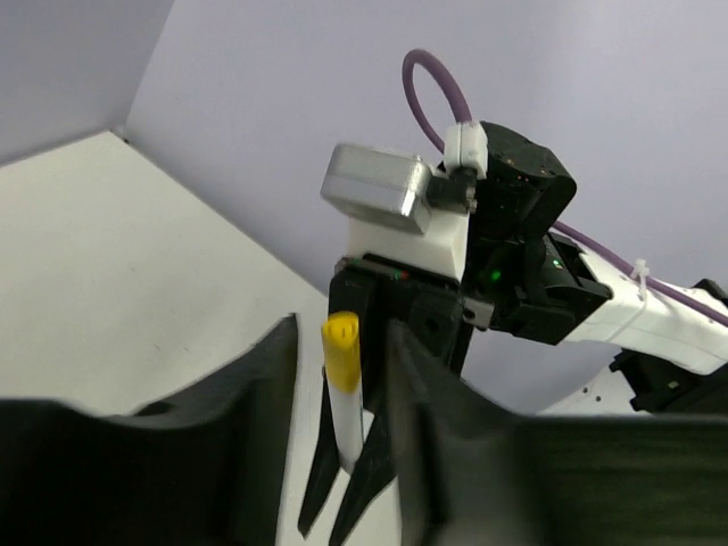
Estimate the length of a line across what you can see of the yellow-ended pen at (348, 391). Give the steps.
Actual size ≈ 1.2 cm
Endpoints: (329, 393), (361, 391)
Size in the image = √((361 − 329)² + (393 − 391)²) = 32 px
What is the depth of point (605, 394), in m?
0.48
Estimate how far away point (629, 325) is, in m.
0.34
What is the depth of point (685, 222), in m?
0.67
